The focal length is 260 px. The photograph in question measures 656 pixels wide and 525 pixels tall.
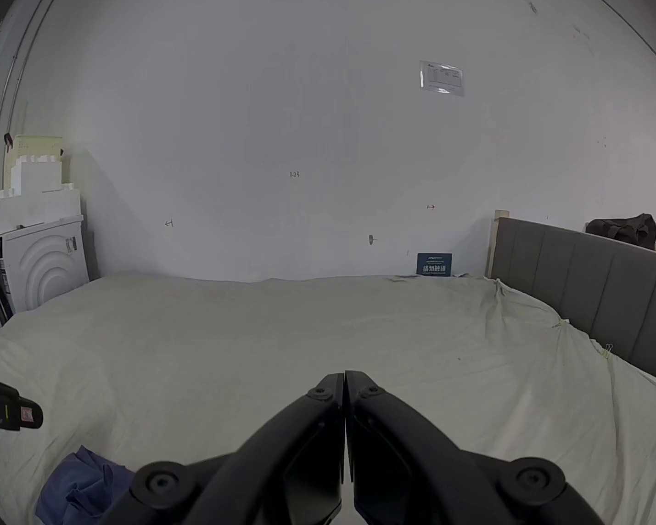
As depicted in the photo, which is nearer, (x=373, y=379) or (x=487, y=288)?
(x=373, y=379)

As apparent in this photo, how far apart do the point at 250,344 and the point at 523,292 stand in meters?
0.947

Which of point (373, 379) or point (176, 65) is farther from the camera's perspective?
point (176, 65)

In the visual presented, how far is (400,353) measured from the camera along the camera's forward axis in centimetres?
56.7

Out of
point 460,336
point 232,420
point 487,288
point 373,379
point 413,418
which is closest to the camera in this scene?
point 413,418

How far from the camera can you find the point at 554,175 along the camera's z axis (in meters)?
1.023

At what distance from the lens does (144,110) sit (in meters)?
1.000

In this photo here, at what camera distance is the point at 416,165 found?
105.6 cm

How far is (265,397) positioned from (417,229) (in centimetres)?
94.9

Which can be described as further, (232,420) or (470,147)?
(470,147)

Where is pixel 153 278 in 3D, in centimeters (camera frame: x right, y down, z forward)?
(-86.8, 7.7, 111.5)

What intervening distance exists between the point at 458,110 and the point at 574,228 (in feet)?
3.375

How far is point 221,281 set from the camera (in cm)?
114.5

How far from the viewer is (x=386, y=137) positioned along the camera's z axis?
1.031 m

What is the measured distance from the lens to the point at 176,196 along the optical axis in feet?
3.645

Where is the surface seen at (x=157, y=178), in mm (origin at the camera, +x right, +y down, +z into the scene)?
(-856, -410, 1091)

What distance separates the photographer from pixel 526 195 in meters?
1.062

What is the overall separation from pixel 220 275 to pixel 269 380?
0.830 meters

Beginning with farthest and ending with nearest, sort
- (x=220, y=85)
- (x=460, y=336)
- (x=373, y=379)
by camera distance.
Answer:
(x=220, y=85) → (x=460, y=336) → (x=373, y=379)

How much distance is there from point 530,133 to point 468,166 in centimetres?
46.6

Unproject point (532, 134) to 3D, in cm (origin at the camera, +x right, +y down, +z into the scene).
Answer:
(106.0, -67.9, 97.9)

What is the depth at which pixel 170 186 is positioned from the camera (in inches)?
43.31

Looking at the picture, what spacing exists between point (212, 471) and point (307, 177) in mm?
1116
